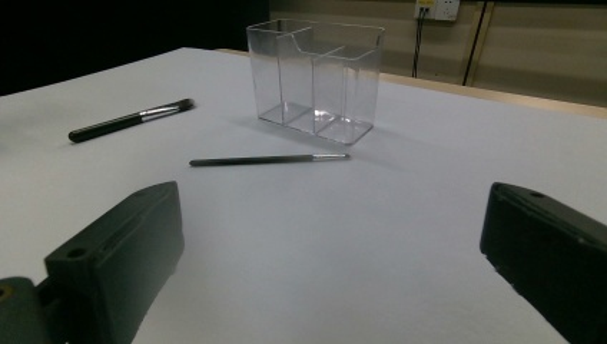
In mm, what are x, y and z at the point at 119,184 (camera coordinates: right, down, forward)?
(-159, 11, 269)

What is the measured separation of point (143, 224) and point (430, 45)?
155.1 centimetres

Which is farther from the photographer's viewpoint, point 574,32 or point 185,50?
point 574,32

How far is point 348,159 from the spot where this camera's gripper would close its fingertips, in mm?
181

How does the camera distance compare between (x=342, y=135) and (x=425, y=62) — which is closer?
(x=342, y=135)

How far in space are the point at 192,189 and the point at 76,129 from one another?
0.211 metres

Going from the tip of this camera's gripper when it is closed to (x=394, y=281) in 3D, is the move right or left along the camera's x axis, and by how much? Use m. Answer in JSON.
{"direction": "right", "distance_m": 0.044}

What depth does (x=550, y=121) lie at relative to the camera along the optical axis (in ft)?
1.107

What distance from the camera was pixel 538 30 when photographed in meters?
1.163

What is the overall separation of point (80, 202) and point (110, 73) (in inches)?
14.80

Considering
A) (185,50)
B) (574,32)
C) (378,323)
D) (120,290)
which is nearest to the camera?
(120,290)

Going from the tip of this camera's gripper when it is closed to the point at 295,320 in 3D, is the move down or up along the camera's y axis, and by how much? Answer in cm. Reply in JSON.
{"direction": "down", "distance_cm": 7.2}

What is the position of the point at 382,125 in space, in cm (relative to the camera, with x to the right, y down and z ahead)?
(8.8, -5.0, 34.2)

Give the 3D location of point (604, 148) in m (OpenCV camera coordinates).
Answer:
(0.280, -0.021, 0.286)

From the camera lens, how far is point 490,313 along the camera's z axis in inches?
6.37

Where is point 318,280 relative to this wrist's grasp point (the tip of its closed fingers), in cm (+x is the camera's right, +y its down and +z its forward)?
(0.0, 5.8, 7.0)

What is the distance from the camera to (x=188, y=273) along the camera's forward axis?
0.190m

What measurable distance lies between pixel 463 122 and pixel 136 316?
35.7cm

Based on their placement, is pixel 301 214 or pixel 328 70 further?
pixel 328 70

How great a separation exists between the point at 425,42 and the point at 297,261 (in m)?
1.454

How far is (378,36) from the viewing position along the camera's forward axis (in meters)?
0.286

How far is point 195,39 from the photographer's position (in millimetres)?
1099

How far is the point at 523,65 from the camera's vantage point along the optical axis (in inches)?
48.73

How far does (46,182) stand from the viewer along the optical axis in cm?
27.5

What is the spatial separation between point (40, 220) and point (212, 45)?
1.072 metres

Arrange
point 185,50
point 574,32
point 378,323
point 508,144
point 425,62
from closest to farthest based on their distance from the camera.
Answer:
point 378,323 → point 508,144 → point 185,50 → point 574,32 → point 425,62

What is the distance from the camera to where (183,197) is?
0.252 meters
